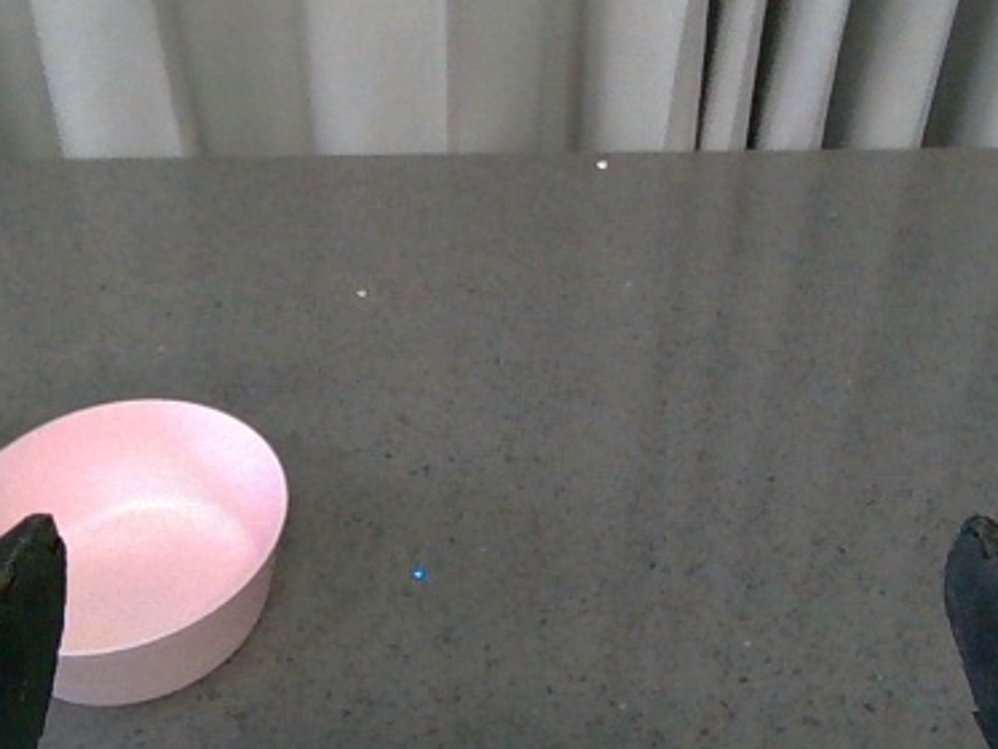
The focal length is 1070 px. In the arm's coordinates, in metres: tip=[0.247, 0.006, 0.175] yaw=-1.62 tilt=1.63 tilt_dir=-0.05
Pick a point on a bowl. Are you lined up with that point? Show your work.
Bowl: pixel (164, 493)
Spot straight below the gripper: below the picture
Error right in the picture ≈ -0.119 m
Error up in the picture ≈ 0.273 m
Picture right, in the arm's axes = (cos(yaw), sin(yaw)) = (cos(-1.62), sin(-1.62)) = (-0.049, -0.999)
Picture up, in the arm's axes = (-sin(yaw), cos(yaw)) = (0.999, -0.049)
Move = error right · picture right + error up · picture up = -0.119 · (-0.049, -0.999) + 0.273 · (0.999, -0.049) = (0.279, 0.106) m
New position = tip + move = (0.247, 0.006) + (0.279, 0.106) = (0.526, 0.112) m
Distance to move = √(0.279² + 0.106²) = 0.298 m
Lined up (within 0.02 m)? 0.298 ≥ 0.02, so no
